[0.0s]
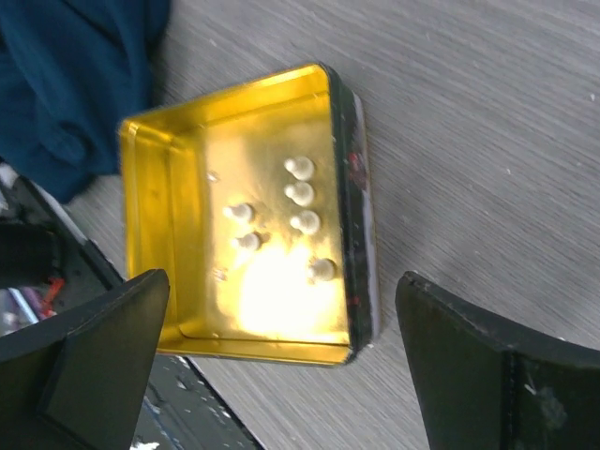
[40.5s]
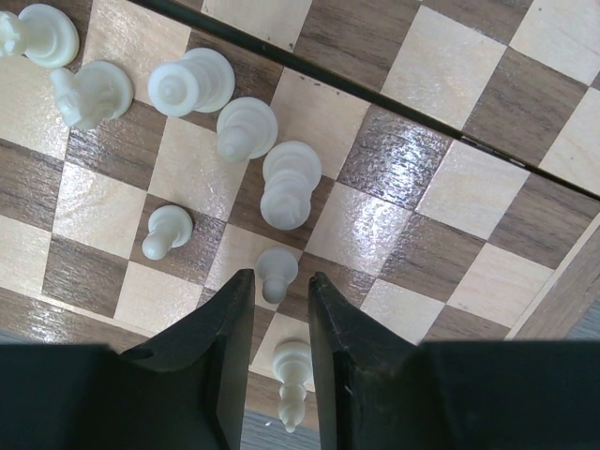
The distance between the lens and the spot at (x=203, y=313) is 0.099 meters.
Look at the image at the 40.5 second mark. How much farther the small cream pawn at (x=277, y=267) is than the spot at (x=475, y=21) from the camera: 0.024 meters.
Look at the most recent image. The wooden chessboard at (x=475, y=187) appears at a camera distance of 0.144 meters.
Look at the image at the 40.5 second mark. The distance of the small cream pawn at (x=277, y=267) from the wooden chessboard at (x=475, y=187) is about 0.076 meters.
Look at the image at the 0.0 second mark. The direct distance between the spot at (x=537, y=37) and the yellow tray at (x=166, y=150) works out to 0.265 meters.
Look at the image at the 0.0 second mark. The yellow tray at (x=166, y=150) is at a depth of 0.330 meters.
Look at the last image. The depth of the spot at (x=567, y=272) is 0.157 meters.
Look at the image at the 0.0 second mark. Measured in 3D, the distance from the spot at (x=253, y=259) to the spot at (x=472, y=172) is 0.159 meters.
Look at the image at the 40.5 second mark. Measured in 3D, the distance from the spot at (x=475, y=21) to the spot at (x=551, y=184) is 0.062 meters.
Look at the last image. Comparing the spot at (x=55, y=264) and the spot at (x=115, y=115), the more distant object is the spot at (x=55, y=264).
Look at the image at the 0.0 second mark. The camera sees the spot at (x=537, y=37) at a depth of 0.226 meters.
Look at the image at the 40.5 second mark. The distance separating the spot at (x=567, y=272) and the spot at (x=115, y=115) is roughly 0.172 meters.
